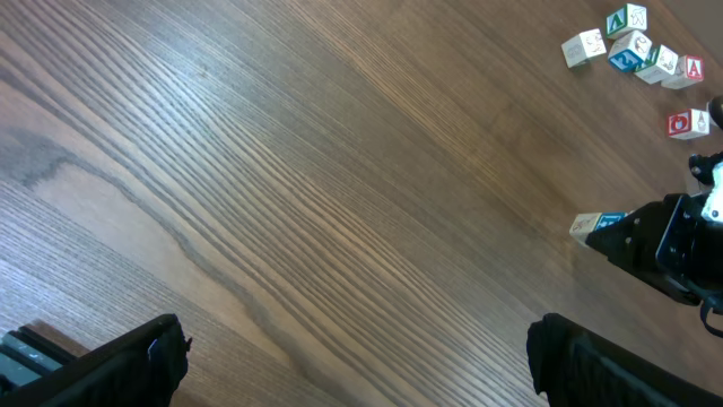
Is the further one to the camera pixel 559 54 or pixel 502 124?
pixel 559 54

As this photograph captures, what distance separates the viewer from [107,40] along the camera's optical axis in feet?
1.041

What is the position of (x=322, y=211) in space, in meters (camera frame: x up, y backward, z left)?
(-0.007, -0.354, 0.039)

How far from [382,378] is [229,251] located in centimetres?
19.0

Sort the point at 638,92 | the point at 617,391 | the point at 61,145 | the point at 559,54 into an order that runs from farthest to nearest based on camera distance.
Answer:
1. the point at 638,92
2. the point at 559,54
3. the point at 61,145
4. the point at 617,391

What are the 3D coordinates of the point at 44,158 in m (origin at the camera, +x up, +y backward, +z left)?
(0.037, -0.298, 0.261)

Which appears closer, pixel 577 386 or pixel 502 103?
pixel 577 386

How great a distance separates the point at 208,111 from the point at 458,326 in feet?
1.062

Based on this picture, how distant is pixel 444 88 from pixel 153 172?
302mm

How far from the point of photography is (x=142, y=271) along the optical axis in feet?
1.014

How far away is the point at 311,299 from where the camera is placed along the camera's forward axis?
1.128 ft

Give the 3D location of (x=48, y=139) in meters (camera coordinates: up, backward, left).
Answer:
(0.053, -0.299, 0.260)

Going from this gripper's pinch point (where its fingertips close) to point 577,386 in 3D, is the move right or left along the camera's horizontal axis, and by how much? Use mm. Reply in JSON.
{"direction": "right", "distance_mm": 48}

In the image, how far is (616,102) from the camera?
18.39 inches

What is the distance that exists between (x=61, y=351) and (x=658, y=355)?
0.627m

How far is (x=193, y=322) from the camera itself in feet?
1.037

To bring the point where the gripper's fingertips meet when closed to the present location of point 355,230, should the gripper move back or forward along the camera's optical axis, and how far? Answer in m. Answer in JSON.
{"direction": "forward", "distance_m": 0.266}

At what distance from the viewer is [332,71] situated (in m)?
0.369

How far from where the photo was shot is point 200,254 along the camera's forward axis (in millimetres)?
322

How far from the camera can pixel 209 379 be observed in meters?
0.316

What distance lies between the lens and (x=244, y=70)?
0.346 meters

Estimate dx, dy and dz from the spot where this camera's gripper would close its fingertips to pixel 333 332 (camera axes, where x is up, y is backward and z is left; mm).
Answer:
(-88, -252, 26)

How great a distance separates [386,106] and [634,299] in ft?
1.257

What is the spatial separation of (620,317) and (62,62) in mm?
634

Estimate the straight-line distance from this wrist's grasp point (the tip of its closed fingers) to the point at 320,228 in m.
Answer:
0.260

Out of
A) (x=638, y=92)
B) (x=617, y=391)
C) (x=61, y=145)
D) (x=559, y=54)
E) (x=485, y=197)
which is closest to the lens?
(x=617, y=391)

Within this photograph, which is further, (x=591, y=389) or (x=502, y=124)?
(x=502, y=124)
